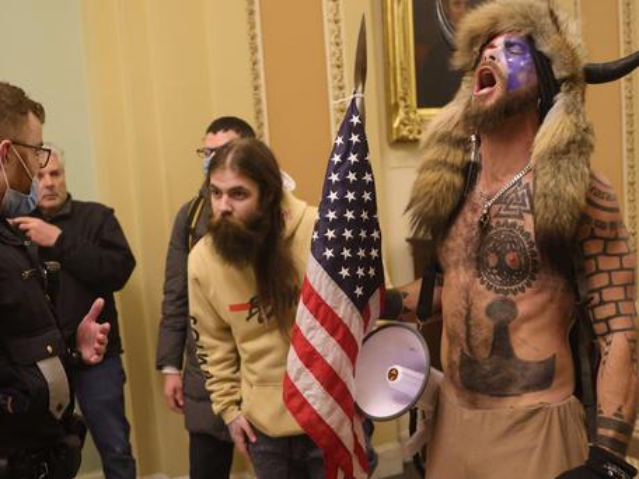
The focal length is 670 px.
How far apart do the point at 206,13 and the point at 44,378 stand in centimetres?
229

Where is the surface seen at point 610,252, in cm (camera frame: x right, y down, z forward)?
(74, 3, 166)

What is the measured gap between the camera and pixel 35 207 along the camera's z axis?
11.0 ft

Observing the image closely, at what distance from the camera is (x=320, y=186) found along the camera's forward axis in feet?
12.7

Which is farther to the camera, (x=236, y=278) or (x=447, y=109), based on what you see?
(x=236, y=278)

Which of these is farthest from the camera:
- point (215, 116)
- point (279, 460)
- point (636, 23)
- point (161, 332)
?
point (636, 23)

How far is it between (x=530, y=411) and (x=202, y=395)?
5.45 ft

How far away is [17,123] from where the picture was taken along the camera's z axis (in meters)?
2.17

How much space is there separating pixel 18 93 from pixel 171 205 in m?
1.47

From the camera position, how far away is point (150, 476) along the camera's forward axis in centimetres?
389

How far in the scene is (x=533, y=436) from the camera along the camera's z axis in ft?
5.45

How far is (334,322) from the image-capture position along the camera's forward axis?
75.3 inches

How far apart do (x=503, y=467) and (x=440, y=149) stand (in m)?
0.91

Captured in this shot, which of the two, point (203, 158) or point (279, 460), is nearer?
point (279, 460)

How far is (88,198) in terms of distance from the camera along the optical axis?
402 cm

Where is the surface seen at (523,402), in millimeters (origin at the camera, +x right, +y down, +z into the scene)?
(527, 423, 1707)

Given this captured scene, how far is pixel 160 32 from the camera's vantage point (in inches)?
141

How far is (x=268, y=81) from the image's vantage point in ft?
12.4

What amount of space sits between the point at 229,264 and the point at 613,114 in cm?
361

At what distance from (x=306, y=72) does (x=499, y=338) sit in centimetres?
248

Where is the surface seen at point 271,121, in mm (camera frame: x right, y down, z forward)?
(-270, -667, 3801)

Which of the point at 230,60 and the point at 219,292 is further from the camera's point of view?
the point at 230,60

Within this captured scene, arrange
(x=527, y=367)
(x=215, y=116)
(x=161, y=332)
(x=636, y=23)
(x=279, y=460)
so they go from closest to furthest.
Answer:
(x=527, y=367), (x=279, y=460), (x=161, y=332), (x=215, y=116), (x=636, y=23)
